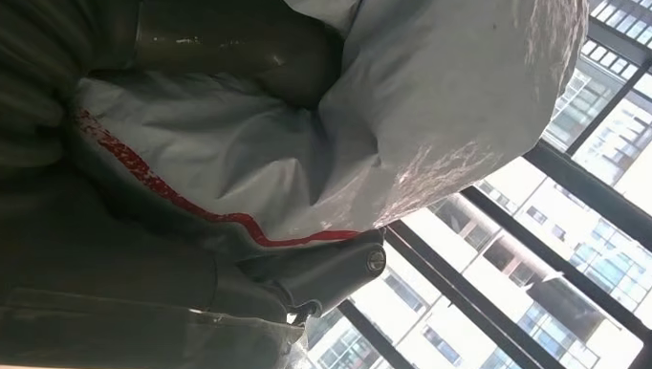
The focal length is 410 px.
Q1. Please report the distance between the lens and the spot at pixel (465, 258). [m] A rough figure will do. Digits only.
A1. 2.54

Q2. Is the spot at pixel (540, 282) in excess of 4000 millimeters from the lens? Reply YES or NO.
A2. NO.

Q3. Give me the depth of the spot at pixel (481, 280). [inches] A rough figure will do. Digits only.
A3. 97

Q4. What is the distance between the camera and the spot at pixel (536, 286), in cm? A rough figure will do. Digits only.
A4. 239

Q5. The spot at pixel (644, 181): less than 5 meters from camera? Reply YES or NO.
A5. YES.

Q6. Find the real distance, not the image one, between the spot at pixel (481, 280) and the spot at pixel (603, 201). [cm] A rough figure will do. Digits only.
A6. 90

